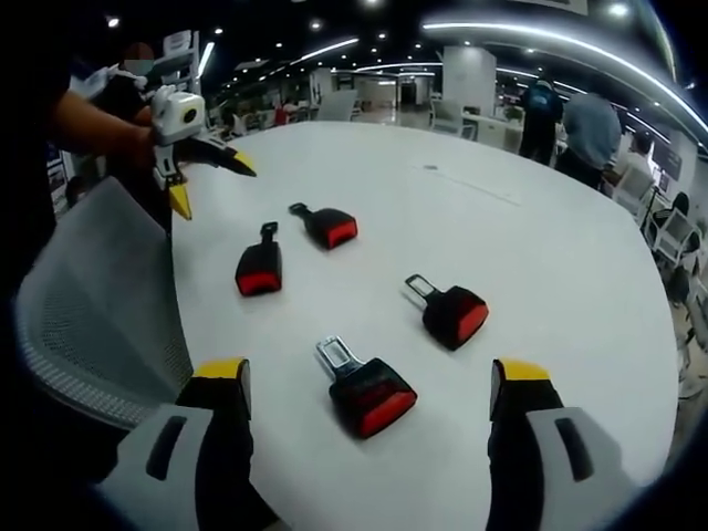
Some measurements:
Operator: Tell me how far into the scene pixel (533,116) sits, measured from the camera. (Unit: millimeters) Reply in plain English.
Robot: Pixel (533,116) sits 1627mm from the camera.
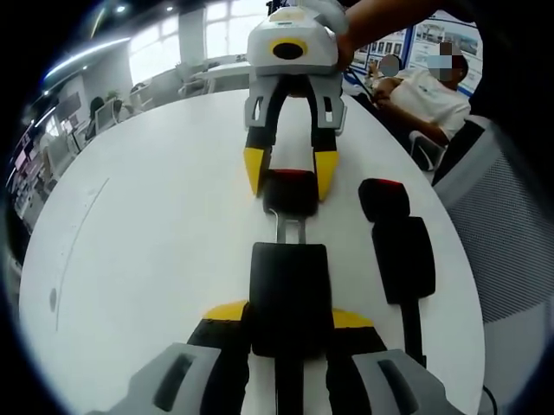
Operator: Tell me how far into the scene pixel (260,199) sits, measured from the camera. (Unit: millimeters) Reply in plain English.
Robot: Pixel (260,199) sits 187mm from the camera.
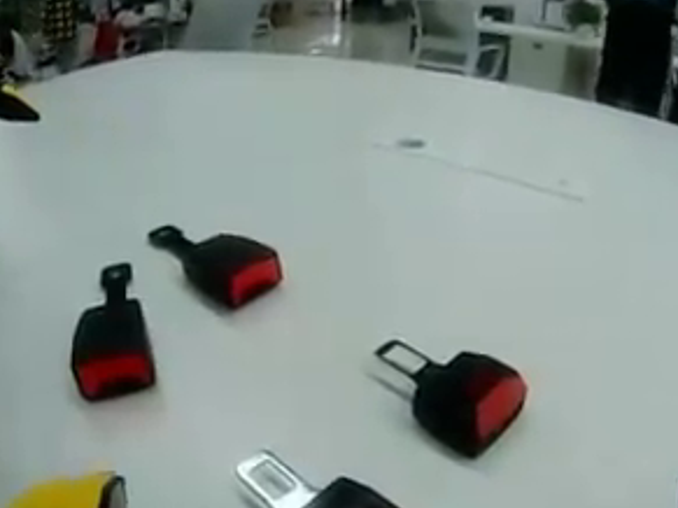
Operator: Tell me how far into the scene pixel (224,378) sits, measured from the camera. (Unit: millimeters) Reply in plain English.
Robot: Pixel (224,378) sits 289mm from the camera.
